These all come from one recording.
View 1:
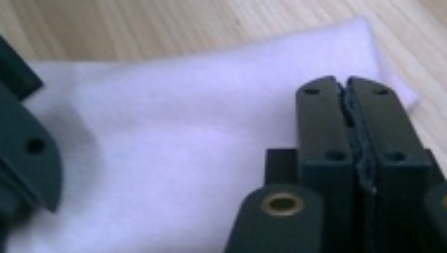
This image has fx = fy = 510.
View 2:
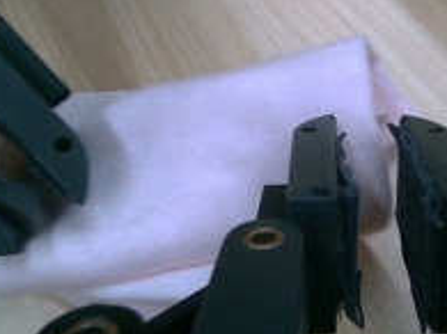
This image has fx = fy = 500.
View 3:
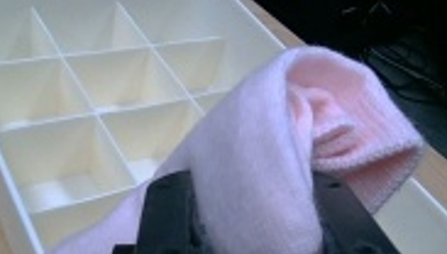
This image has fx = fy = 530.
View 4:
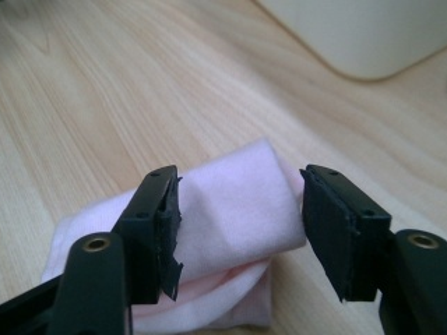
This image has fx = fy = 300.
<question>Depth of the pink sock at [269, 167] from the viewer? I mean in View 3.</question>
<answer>8.8 centimetres.</answer>
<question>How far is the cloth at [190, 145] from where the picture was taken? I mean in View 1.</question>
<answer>10.0 centimetres.</answer>
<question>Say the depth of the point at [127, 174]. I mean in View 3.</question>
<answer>27.4 centimetres.</answer>
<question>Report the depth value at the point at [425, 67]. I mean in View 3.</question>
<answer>182.0 centimetres.</answer>
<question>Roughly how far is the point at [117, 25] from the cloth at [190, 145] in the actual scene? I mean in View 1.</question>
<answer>6.0 centimetres.</answer>
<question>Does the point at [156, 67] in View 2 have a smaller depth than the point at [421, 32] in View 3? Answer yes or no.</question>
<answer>Yes.</answer>
